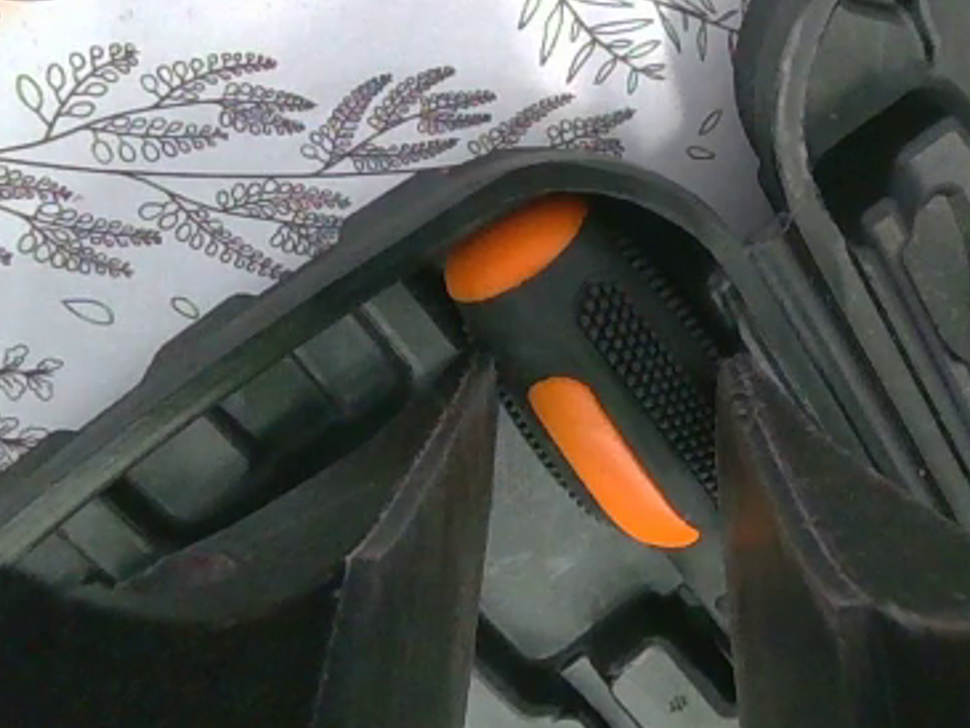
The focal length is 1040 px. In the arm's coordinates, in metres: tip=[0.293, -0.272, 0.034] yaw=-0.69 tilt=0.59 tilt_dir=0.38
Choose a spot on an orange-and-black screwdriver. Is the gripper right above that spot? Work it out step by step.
Orange-and-black screwdriver: at (607, 354)
Going straight down, the gripper lands at: (601, 376)
Offset right in the image ≈ 0.000 m
Offset up in the image ≈ 0.005 m
Image right, in the arm's axes = (cos(yaw), sin(yaw)) = (cos(-0.69), sin(-0.69)) = (0.771, -0.637)
Image up, in the arm's axes = (-sin(yaw), cos(yaw)) = (0.637, 0.771)
Move = offset right × image right + offset up × image up = 0.000 × (0.771, -0.637) + 0.005 × (0.637, 0.771) = (0.003, 0.004) m
Target = tip + move = (0.293, -0.272) + (0.003, 0.004) = (0.296, -0.268) m
Distance to move = √(0.003² + 0.004²) = 0.005 m
Lined up (within 0.02 m)? 0.005 < 0.02, so yes
